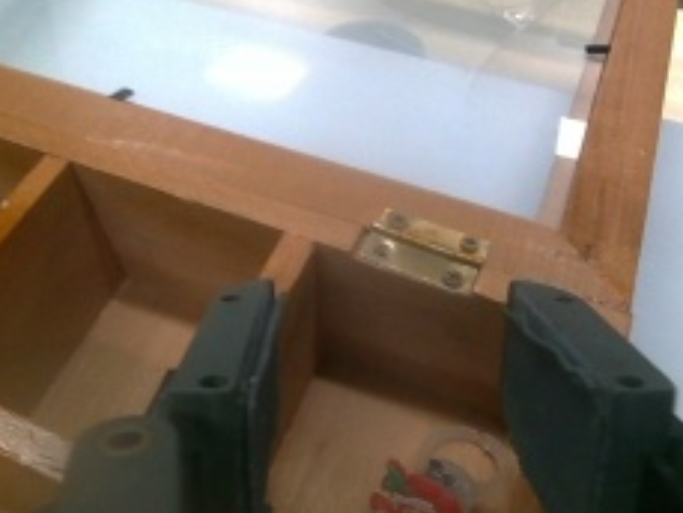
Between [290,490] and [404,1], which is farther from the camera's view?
[404,1]

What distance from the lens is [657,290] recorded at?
7.31 inches

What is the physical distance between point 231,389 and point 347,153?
0.14 meters

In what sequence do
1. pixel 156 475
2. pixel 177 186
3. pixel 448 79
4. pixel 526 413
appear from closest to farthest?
pixel 156 475 < pixel 526 413 < pixel 177 186 < pixel 448 79

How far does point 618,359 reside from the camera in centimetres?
7.6

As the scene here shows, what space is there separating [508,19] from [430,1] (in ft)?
0.10

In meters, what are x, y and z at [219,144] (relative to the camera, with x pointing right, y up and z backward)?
(-0.029, 0.027, -0.157)

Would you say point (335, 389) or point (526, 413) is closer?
point (526, 413)

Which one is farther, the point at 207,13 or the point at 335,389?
the point at 207,13

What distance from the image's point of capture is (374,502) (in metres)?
0.14

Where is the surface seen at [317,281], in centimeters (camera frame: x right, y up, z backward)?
(-0.5, -0.6, -14.3)

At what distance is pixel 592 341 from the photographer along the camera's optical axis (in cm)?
8.0

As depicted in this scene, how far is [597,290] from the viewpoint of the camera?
13.0cm

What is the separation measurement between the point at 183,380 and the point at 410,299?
0.07 meters

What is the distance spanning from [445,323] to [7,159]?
0.11 meters

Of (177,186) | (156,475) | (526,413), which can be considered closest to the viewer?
(156,475)

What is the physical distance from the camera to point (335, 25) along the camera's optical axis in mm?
240

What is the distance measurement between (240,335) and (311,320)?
65 millimetres

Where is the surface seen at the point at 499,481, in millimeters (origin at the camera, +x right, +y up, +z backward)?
(37, -53, -150)

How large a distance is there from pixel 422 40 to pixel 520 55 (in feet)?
0.11

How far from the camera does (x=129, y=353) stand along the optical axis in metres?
0.17

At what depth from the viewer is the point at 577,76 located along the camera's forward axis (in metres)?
0.21

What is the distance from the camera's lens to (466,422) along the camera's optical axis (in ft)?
0.52
